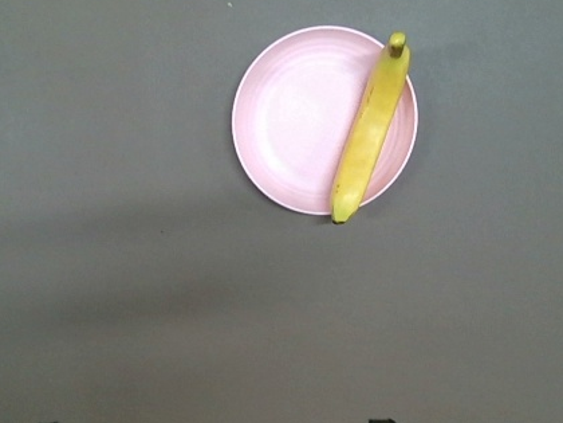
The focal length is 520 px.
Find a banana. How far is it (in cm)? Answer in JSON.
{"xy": [388, 77], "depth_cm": 50.8}
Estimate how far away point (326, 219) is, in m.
0.601
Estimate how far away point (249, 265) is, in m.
0.618
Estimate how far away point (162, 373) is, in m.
0.655
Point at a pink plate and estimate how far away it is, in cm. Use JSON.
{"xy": [298, 96], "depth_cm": 56.6}
